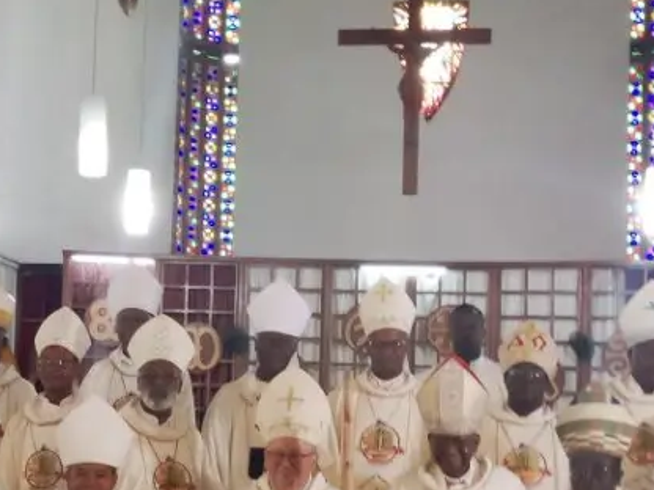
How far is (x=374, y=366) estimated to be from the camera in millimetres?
6156

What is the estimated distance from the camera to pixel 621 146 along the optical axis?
55.9 feet

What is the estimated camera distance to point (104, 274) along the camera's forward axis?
12.0 meters

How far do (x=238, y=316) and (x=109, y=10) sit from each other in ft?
15.8

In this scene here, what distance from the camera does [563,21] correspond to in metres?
17.4

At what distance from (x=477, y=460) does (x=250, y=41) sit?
1337cm

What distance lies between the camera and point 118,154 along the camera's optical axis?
612 inches

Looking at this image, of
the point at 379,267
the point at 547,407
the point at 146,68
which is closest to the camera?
the point at 547,407

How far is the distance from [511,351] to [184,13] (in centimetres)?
1294

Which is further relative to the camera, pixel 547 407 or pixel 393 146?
pixel 393 146

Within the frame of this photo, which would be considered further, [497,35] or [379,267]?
[497,35]

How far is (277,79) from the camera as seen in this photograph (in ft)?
57.9

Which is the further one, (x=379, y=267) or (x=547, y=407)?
(x=379, y=267)

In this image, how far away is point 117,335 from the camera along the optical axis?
24.3ft

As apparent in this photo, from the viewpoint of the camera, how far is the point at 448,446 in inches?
199

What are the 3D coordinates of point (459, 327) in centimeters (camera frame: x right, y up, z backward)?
(64, -40, -611)

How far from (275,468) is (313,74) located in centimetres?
1291

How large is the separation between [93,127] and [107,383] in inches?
181

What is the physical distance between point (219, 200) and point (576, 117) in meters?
4.95

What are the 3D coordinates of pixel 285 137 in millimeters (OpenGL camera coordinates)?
(-574, 1452, -17503)

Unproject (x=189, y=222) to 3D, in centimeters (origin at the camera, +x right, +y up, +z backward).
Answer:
(-191, 31, -1767)

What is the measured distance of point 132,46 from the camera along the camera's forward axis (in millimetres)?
16037

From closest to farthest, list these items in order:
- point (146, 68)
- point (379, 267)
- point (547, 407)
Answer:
1. point (547, 407)
2. point (379, 267)
3. point (146, 68)
